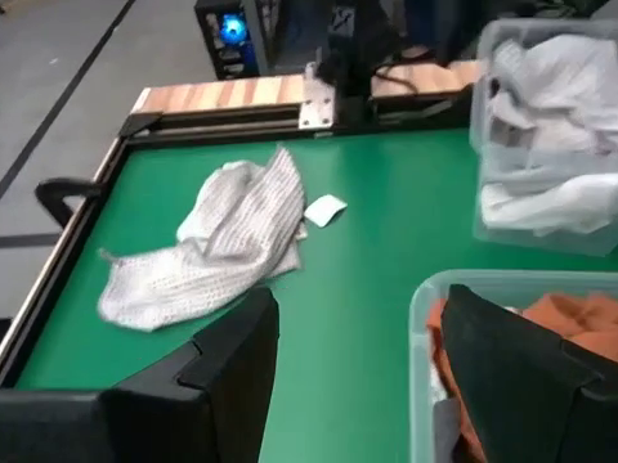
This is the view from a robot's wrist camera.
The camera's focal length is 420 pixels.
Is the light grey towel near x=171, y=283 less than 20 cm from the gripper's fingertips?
no

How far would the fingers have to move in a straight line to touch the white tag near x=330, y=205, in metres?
about 0.439 m

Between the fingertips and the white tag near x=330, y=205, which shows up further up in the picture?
the white tag near x=330, y=205

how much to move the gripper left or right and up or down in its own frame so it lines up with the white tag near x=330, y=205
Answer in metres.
0.001 m right; 0.093 m down

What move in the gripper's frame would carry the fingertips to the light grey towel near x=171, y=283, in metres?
0.182 m left; 0.159 m down; 0.334 m forward

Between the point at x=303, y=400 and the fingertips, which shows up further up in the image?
the fingertips

